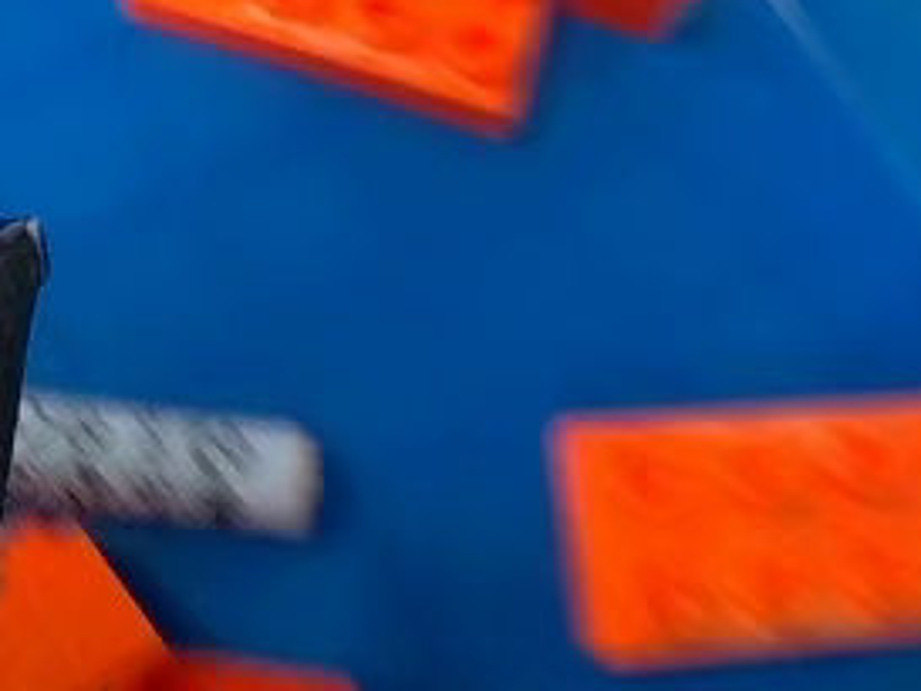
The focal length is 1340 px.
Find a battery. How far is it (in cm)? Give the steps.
Pixel: (153, 463)
Endpoints: (161, 522), (174, 408)
Apparent span = sqrt((174 - 161)^2 + (522 - 408)^2) = 115 px
Physical span: about 1.4 cm
Distance = focal length * physical span / apparent span = 1340 * 1.4 / 115 = 16.3 cm
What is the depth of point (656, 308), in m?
0.194
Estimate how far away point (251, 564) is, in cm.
16.9
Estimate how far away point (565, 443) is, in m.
0.179
